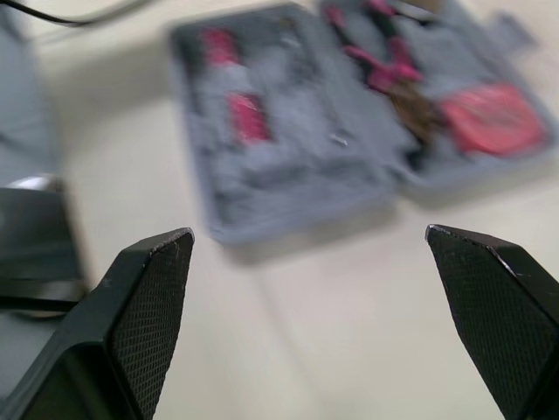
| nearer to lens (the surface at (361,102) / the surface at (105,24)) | surface at (361,102) |
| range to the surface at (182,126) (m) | 0.243 |
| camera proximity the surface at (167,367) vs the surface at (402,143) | surface at (167,367) |
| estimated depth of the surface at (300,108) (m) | 0.247 |
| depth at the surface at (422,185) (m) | 0.216 |
